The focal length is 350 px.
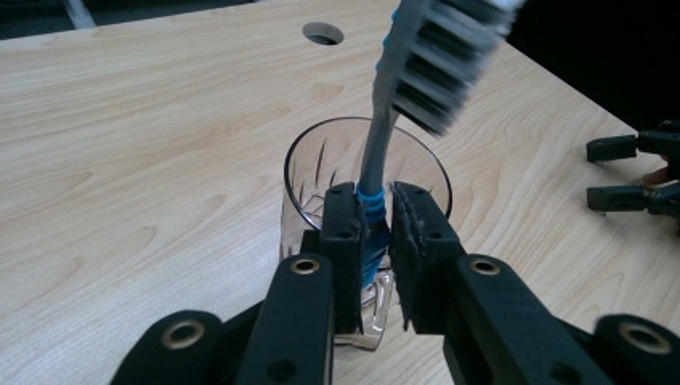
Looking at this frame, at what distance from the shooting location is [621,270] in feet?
0.936

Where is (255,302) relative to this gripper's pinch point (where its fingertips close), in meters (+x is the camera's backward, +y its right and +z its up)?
(-0.099, -0.061, -0.059)

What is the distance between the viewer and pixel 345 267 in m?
0.080

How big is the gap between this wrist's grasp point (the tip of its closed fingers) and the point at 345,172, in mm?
95

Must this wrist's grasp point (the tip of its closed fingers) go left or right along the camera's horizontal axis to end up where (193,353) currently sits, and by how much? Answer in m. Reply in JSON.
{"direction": "left", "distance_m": 0.032}

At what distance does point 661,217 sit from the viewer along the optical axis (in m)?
0.335

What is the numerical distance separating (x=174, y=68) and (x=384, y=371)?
1.007 feet

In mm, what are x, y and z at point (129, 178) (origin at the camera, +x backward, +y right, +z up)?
(-244, -149, 10)

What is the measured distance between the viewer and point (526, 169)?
0.337m

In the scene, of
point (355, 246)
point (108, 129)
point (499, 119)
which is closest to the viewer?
point (355, 246)

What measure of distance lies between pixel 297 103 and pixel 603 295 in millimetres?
299

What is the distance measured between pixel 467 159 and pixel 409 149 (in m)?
0.170

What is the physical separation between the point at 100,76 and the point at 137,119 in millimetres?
63

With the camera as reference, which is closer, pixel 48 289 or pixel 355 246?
pixel 355 246

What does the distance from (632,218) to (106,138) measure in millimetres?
460

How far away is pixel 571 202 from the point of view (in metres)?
0.322

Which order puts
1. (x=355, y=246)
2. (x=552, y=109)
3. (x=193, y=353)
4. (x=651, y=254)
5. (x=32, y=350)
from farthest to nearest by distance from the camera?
(x=552, y=109)
(x=651, y=254)
(x=32, y=350)
(x=355, y=246)
(x=193, y=353)

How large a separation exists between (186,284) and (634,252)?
0.360 meters

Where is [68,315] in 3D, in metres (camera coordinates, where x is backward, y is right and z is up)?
(-0.188, -0.148, -0.067)

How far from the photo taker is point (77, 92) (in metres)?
0.281

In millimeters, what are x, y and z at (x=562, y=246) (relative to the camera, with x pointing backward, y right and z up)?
(-288, 185, -44)

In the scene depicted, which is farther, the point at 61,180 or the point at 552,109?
the point at 552,109

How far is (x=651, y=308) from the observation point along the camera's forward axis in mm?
268

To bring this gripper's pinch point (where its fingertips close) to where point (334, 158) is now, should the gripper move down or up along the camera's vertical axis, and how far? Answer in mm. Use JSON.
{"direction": "up", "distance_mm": 27}

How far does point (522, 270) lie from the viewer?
0.265 m

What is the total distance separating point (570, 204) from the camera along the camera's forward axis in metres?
0.320
